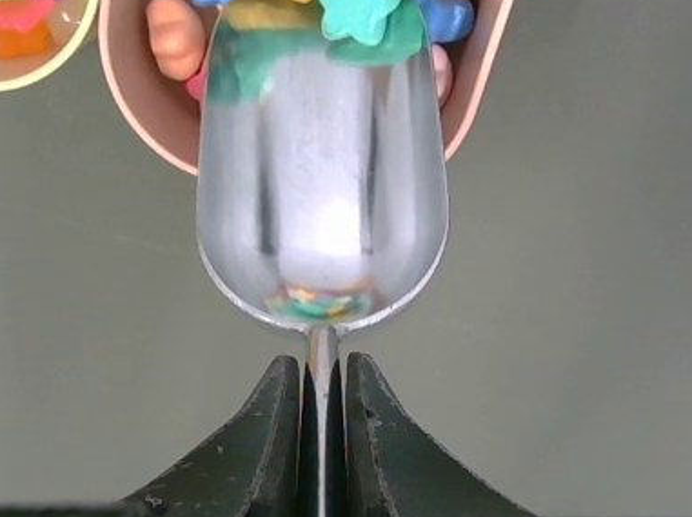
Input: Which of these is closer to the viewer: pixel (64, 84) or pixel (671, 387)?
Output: Pixel (64, 84)
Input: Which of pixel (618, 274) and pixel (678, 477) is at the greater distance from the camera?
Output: Pixel (678, 477)
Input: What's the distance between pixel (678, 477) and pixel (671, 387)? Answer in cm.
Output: 5.5 centimetres
